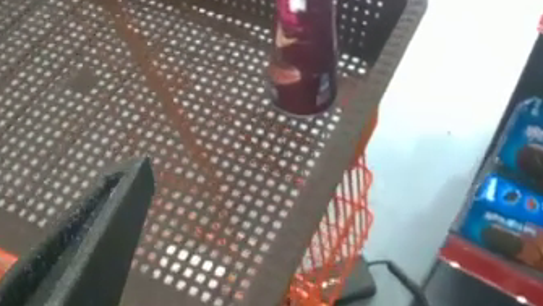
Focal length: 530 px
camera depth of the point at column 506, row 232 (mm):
641
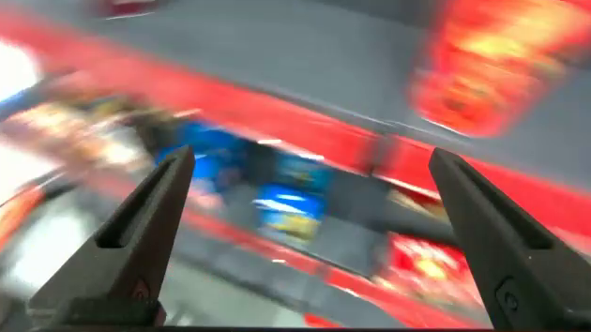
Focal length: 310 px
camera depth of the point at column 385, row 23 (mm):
312
